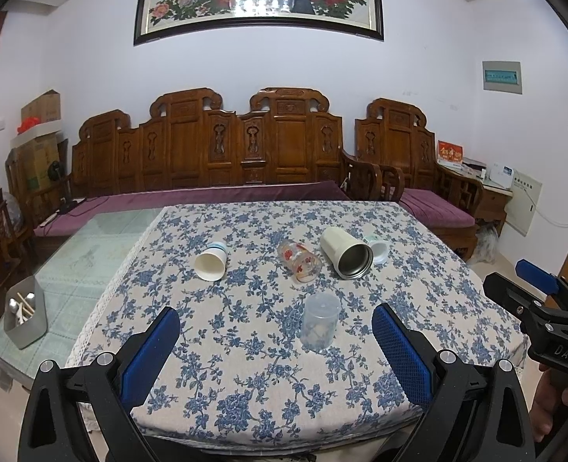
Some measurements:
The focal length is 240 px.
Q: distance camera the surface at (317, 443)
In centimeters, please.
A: 24.1 cm.
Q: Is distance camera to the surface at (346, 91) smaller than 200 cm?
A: yes
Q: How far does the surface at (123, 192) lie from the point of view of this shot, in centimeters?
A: That's 146.2 cm.
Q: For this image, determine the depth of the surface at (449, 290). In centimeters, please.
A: About 47.7 cm from the camera.
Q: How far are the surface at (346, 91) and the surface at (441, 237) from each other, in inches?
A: They're about 44.9 in apart.
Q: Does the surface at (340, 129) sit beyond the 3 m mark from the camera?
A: no
